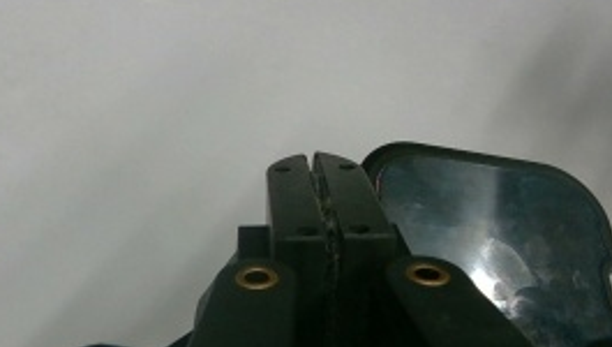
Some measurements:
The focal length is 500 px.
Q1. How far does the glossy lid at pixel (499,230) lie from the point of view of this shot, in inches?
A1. 4.5 in or so.

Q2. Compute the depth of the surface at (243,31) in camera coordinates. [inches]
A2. That's 10.4 in.

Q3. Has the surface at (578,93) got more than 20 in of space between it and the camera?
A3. Nope.

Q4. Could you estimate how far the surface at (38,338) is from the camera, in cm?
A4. Roughly 16.4 cm.

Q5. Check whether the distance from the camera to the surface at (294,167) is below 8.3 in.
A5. Yep.

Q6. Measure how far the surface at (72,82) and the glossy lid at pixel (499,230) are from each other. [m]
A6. My estimate is 0.189 m.

